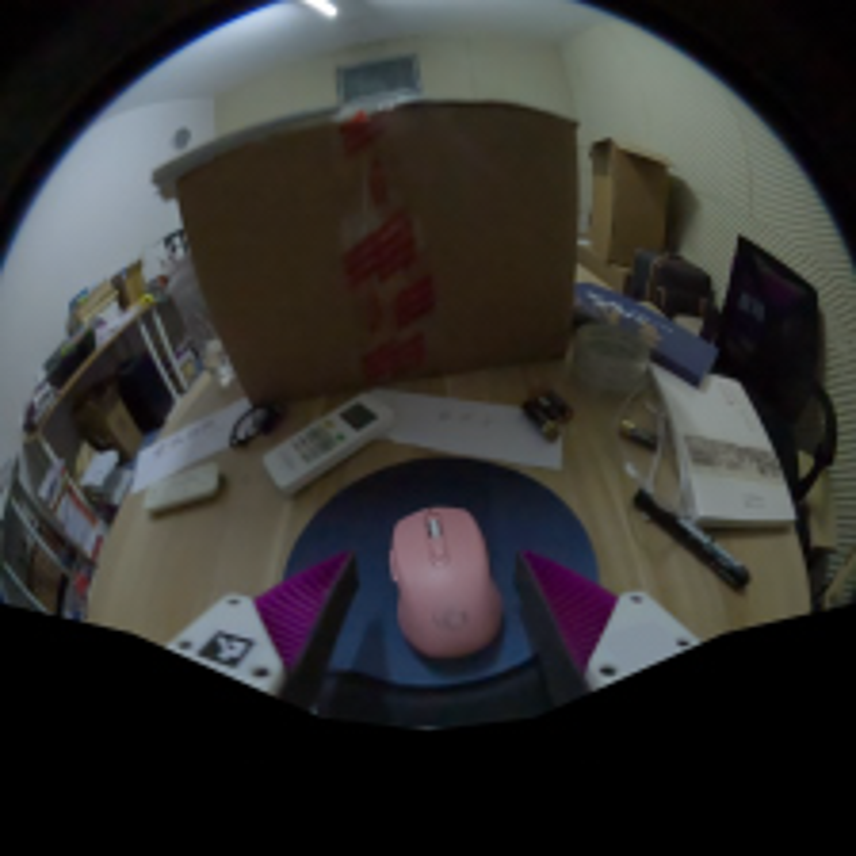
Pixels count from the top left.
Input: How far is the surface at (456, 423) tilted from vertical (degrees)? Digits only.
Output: 89
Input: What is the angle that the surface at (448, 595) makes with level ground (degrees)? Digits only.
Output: 4
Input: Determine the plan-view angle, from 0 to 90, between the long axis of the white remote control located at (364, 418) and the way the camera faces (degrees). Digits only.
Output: 52
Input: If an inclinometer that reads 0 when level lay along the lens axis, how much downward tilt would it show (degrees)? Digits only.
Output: 42
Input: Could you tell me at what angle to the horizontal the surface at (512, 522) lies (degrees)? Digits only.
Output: 1
